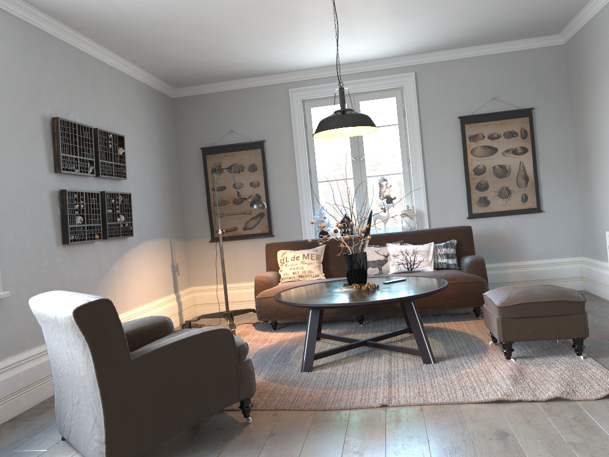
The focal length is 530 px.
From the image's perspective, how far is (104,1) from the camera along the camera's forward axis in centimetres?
379

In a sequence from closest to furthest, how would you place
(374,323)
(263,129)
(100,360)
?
(100,360) → (374,323) → (263,129)

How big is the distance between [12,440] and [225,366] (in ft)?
4.26

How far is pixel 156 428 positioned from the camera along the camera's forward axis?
239 centimetres

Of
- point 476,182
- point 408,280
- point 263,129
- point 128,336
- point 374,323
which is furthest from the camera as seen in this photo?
point 263,129

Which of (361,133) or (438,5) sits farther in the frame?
(438,5)

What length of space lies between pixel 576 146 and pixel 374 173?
2.15 metres

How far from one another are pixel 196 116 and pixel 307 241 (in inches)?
83.6

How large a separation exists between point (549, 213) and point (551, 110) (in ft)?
3.67

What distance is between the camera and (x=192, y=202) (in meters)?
6.37

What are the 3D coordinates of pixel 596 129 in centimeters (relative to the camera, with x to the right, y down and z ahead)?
(279, -92, 505)

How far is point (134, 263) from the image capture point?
5.06m

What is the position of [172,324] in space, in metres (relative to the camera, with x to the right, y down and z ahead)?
(-0.79, 0.60, 3.17)

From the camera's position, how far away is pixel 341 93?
154 inches

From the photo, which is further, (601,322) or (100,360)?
(601,322)

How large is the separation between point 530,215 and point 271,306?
9.97 ft

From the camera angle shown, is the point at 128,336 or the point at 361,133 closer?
the point at 128,336

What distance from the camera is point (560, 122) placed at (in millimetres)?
5694

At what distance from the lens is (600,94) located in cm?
488

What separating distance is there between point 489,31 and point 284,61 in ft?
6.92

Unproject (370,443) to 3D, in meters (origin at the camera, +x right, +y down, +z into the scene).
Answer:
(0.30, 1.00, 2.41)

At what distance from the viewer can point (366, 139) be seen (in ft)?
19.9

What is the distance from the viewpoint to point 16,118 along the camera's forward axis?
3598 millimetres
